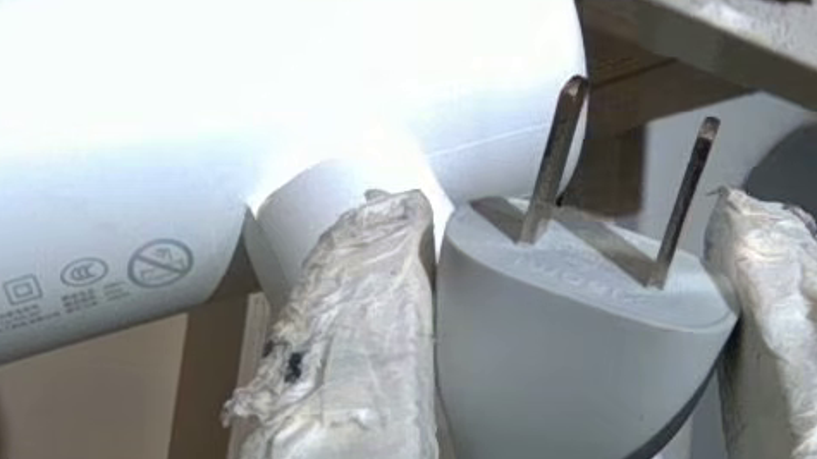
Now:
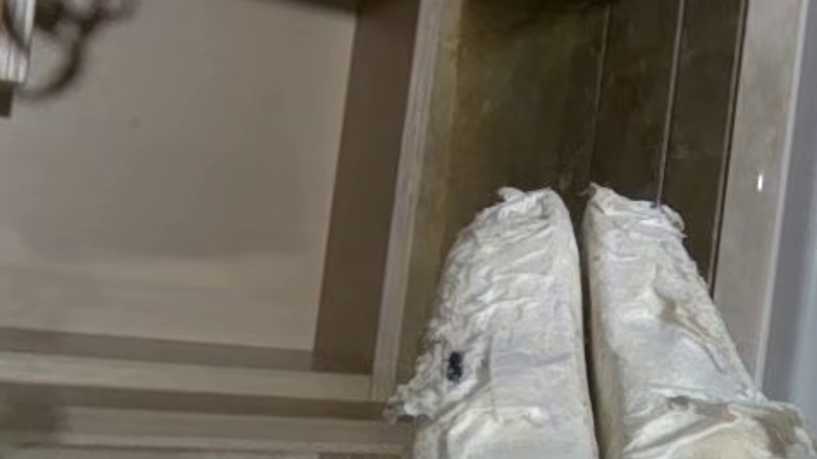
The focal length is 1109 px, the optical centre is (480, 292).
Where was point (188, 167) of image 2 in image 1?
[24, 396]
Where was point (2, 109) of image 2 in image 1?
out of view
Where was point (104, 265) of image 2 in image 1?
out of view
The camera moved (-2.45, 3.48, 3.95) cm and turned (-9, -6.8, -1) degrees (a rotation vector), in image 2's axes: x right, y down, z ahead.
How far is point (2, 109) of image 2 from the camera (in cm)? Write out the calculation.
Match in image 1: out of view, so can't triangulate
Depth ≈ 77.2 cm
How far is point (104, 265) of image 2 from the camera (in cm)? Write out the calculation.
Match in image 1: out of view, so can't triangulate
Depth ≈ 81.6 cm
